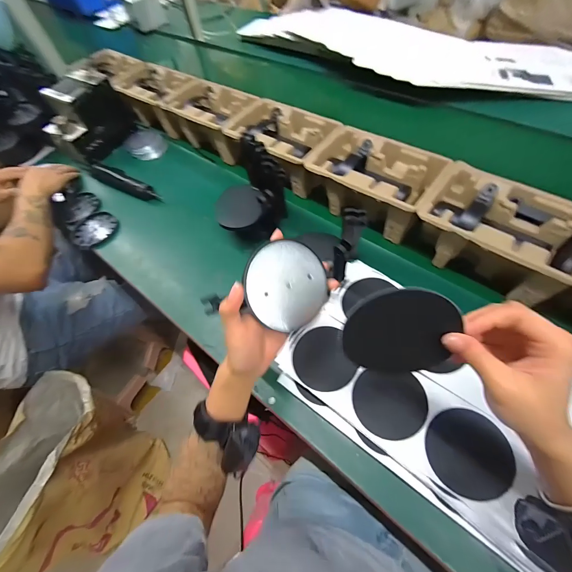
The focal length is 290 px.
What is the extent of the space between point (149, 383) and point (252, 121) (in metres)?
1.042

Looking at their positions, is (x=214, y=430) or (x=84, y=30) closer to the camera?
(x=214, y=430)

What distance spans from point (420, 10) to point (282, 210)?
171.3cm

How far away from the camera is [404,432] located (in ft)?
1.180

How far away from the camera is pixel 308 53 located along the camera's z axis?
0.958 m

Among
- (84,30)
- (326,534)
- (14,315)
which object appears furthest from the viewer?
(84,30)

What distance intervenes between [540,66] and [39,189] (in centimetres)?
132.2

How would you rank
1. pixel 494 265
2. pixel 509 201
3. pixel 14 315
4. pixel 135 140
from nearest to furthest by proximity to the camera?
1. pixel 509 201
2. pixel 494 265
3. pixel 14 315
4. pixel 135 140

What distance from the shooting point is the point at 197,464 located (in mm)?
344

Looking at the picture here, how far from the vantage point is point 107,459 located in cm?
75.6

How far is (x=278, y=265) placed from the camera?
30.8 cm

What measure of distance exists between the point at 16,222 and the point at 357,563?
827 mm

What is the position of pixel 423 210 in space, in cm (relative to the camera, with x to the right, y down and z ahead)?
(21.4, -11.8, 45.0)

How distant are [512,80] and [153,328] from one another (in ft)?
4.503

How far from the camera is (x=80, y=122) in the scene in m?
0.711

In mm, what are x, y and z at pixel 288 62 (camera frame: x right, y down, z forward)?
(10, -810, 1046)

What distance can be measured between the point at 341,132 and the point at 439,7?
5.087 ft

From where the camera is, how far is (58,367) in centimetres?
75.4

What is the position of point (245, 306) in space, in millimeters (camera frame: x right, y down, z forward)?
(-40, 21, 288)

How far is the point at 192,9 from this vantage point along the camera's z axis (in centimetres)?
106.0

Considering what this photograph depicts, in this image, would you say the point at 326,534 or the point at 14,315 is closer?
the point at 326,534

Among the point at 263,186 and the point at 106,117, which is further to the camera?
the point at 106,117

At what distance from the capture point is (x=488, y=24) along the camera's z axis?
59.57 inches
